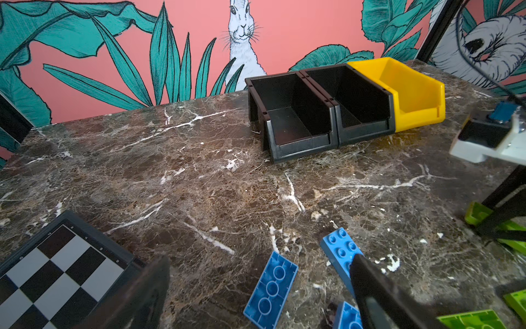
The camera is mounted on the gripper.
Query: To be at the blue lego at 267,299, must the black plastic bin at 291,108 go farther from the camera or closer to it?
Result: closer
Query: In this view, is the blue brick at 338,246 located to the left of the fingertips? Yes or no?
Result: No.
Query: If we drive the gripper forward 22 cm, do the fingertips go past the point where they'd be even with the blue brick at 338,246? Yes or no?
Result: Yes.
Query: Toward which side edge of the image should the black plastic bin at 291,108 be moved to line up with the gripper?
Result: left
